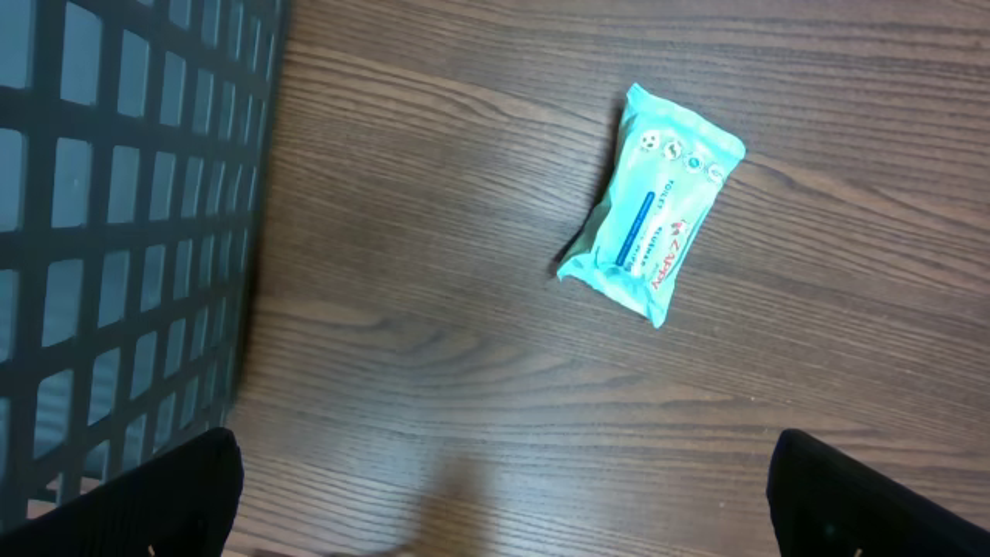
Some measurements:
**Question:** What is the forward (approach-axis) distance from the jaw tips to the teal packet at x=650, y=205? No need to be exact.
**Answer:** Approximately 9 in.

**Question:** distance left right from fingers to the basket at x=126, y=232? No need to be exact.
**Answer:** Left 5 in.

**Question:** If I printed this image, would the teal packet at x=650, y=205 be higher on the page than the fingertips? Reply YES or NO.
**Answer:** YES.

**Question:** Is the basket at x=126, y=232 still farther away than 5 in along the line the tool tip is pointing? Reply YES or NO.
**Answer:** NO.

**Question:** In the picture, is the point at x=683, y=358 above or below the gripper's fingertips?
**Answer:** Above.

